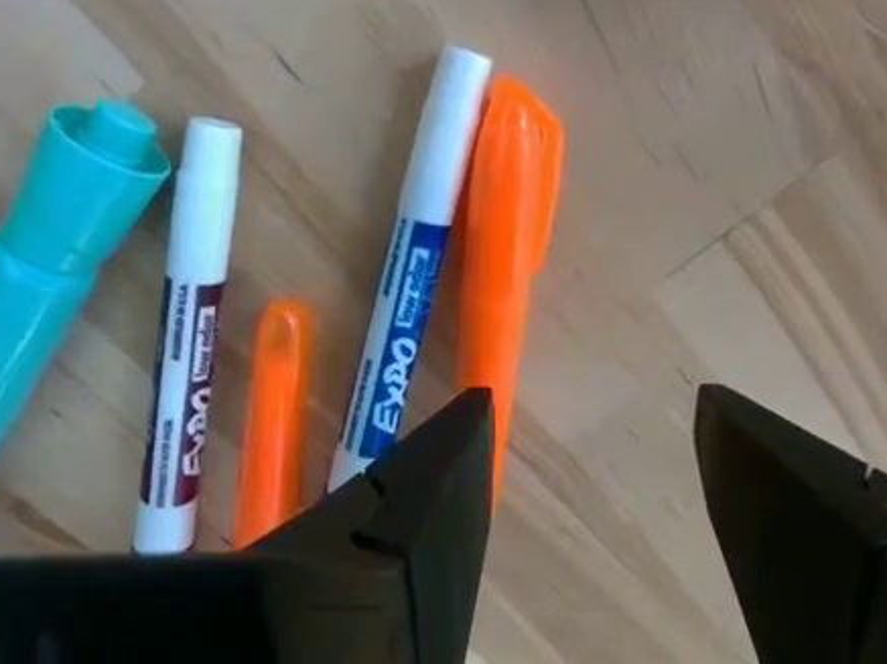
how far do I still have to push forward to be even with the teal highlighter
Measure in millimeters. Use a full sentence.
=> The remaining forward travel before the fingers are even with the teal highlighter is 6 millimeters.
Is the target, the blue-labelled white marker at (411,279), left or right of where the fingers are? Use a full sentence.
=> To line up with the blue-labelled white marker at (411,279), the gripper must shift left.
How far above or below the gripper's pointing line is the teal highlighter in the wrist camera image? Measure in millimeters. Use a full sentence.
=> Relative to where the jaws point in the wrist view, the teal highlighter is 14 millimeters up.
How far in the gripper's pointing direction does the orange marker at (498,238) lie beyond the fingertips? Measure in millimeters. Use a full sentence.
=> Only counting the approach direction, the orange marker at (498,238) is forward of the fingertip plane by 16 millimeters.
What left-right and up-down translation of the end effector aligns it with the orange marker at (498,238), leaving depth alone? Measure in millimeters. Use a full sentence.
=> The sideways and vertical offset from the gripper's axis to the orange marker at (498,238) is 18 millimeters to the left and 26 millimeters up.
